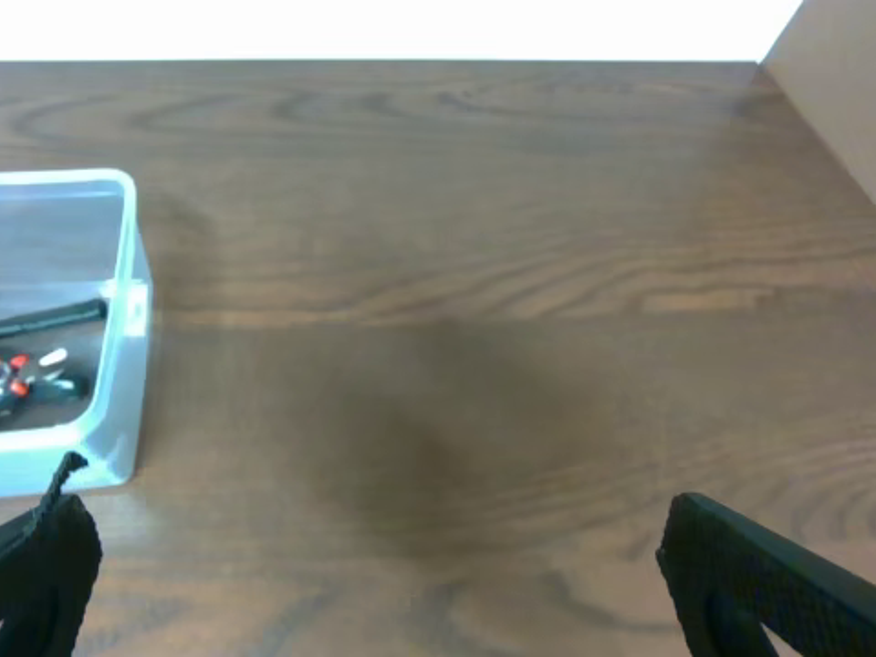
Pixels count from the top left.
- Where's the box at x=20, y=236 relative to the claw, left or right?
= left
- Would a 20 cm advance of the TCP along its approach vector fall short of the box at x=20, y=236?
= Yes
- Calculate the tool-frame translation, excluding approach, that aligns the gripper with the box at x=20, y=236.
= 24.5 cm left / 4.0 cm down
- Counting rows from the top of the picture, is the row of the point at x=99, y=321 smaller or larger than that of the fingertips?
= Smaller
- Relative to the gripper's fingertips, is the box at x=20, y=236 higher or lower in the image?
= Higher
